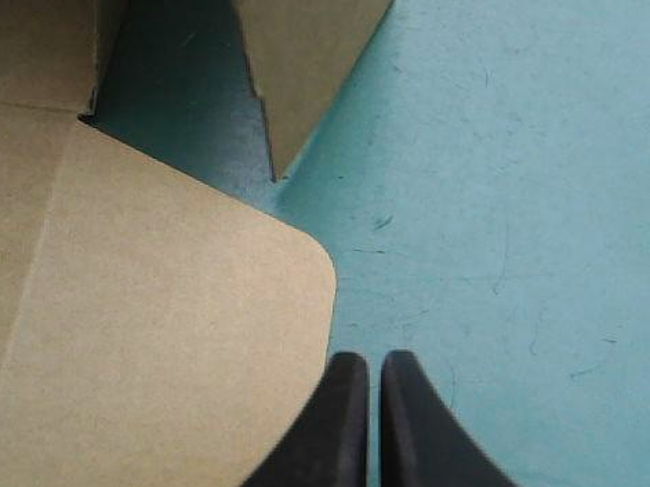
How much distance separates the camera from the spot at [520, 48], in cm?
It's 26.6 centimetres away.
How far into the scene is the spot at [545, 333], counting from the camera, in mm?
235 millimetres or so.
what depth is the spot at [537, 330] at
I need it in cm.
About 23.5 centimetres.
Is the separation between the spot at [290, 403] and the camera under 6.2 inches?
No.
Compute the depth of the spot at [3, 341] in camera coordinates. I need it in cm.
22.4 centimetres.
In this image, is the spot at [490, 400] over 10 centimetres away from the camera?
Yes.
